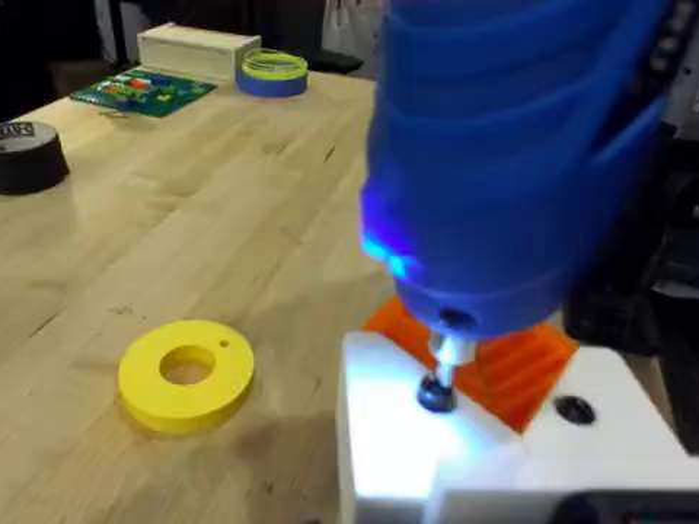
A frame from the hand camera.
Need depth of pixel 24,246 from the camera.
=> That's 47 cm.
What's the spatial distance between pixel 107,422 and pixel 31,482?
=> Close to 5 cm.
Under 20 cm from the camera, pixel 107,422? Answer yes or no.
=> no
